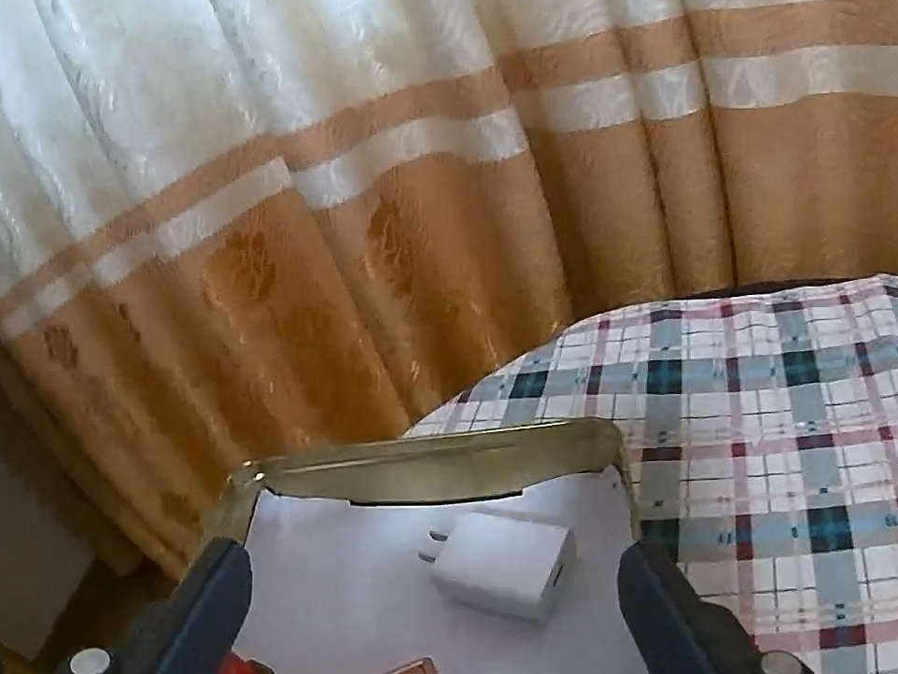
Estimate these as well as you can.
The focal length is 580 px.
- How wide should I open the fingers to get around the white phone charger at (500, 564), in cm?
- Looks like 4.0cm.
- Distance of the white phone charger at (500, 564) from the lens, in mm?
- Estimated at 226mm.
